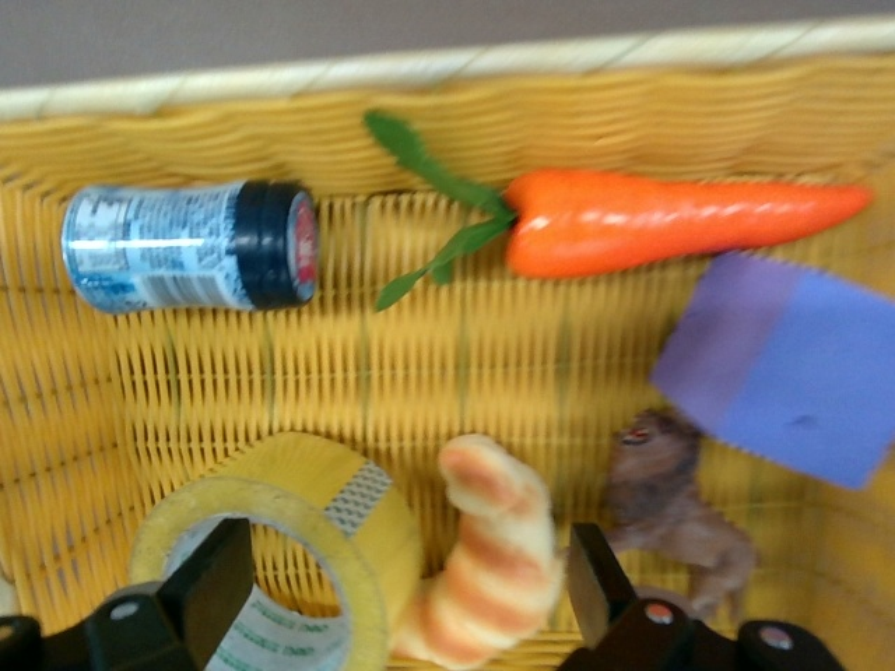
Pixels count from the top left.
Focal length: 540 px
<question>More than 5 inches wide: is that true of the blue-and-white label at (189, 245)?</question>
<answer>no</answer>
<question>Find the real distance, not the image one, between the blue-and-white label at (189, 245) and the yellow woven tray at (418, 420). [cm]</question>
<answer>~12.0 centimetres</answer>
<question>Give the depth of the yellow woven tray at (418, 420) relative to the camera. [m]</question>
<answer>~0.247 metres</answer>
